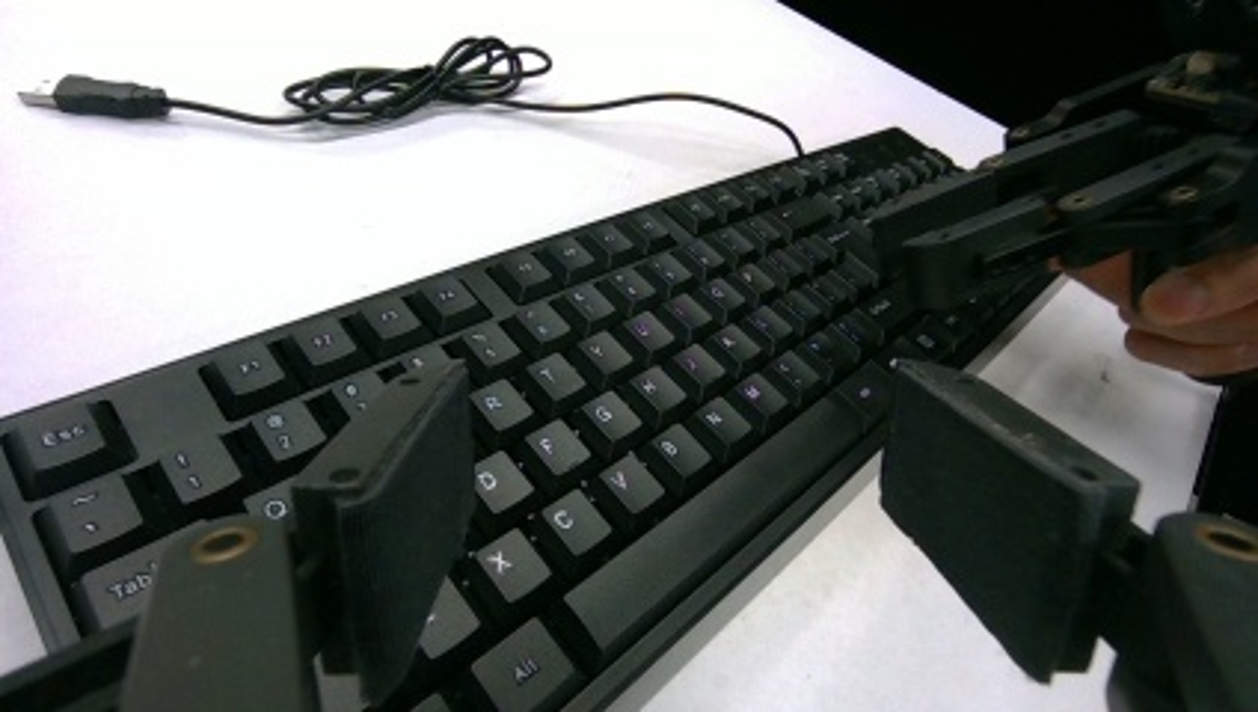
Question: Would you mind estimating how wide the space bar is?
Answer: ~16 mm

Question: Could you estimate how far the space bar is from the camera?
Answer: ~148 mm

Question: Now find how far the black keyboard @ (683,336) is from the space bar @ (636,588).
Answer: ~87 mm

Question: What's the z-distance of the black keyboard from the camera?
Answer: ~210 mm

